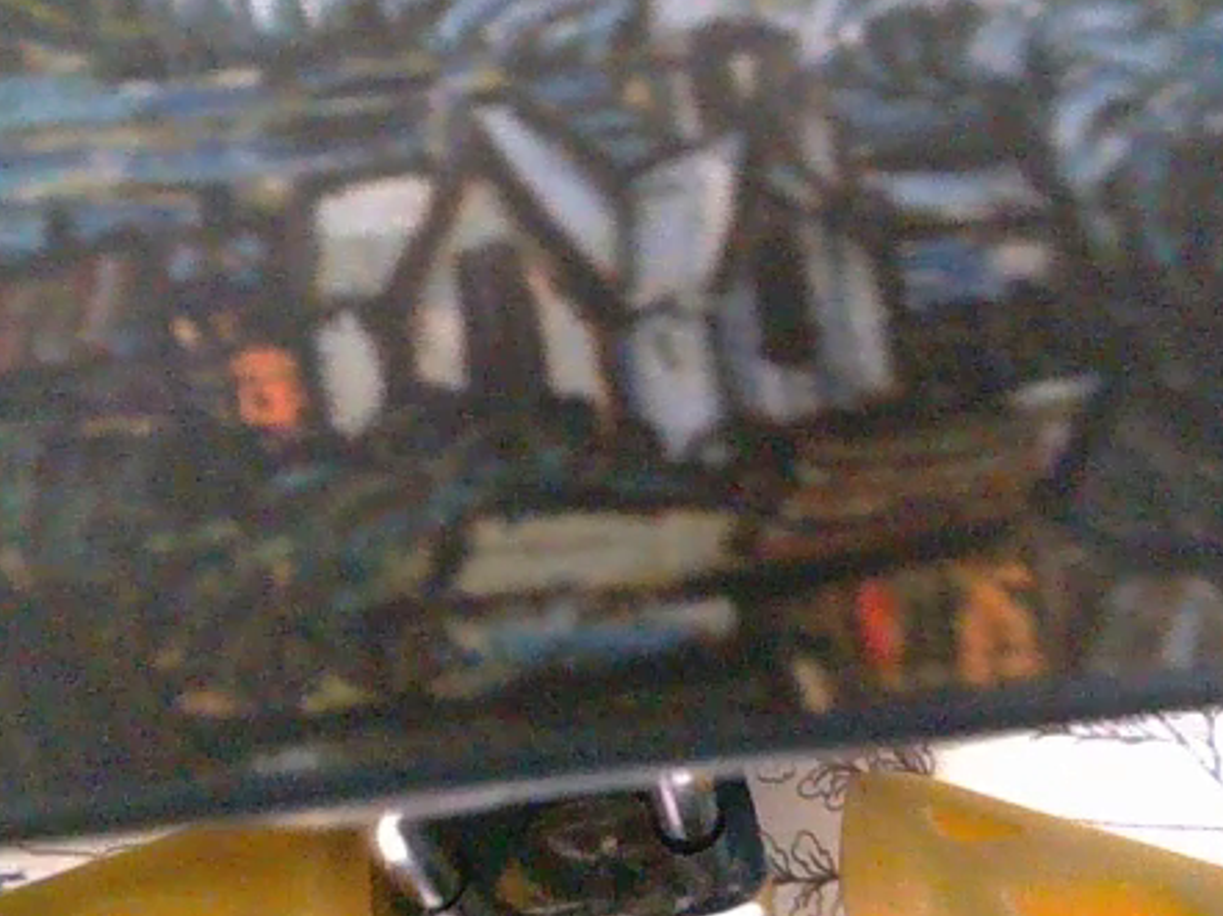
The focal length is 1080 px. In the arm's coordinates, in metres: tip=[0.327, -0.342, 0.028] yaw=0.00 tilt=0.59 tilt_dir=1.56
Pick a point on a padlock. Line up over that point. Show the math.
Padlock: pixel (574, 870)
Where the gripper would land: (625, 822)
Gap right in the picture ≈ -0.004 m
Gap up in the picture ≈ 0.001 m
Picture right, in the arm's axes = (cos(yaw), sin(yaw)) = (cos(0.00), sin(0.00)) = (1.000, 0.000)
Picture up, in the arm's axes = (-sin(yaw), cos(yaw)) = (0.000, 1.000)
Move = gap right × picture right + gap up × picture up = -0.004 × (1.000, 0.000) + 0.001 × (0.000, 1.000) = (-0.004, 0.001) m
Goal = tip + move = (0.327, -0.342) + (-0.004, 0.001) = (0.323, -0.341) m
Distance to move = √((-0.004)² + 0.001²) = 0.004 m
Lined up before the move (within 0.02 m)? 0.004 < 0.02, so yes
